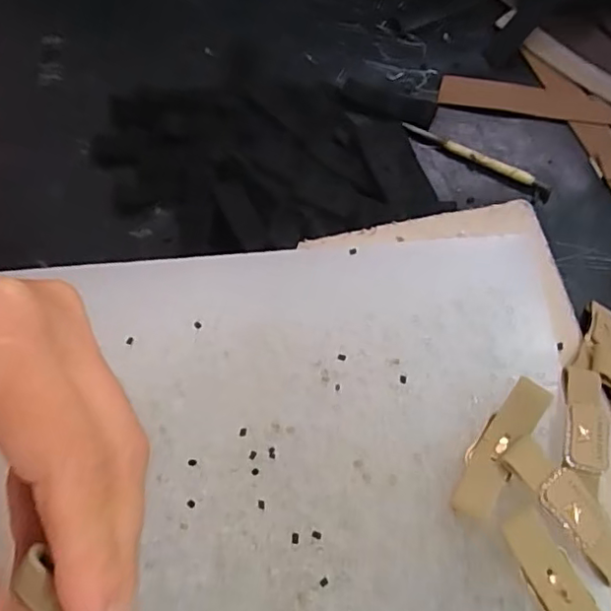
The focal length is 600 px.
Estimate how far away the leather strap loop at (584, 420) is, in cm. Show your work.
Edges: (588, 369), (586, 472)
Real size across the view: about 4.1 cm
Apparent size = sqrt((588 - 586)^2 + (472 - 369)^2) = 103 px
Distance = focal length * real size / apparent size = 600 * 4.1 / 103 = 23.9 cm
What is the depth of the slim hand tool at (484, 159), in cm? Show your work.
Edges: (402, 125), (547, 188)
Real size across the view: about 9.3 cm
Apparent size = sqrt((547 - 402)^2 + (188 - 125)^2) = 158 px
Distance = focal length * real size / apparent size = 600 * 9.3 / 158 = 35.3 cm
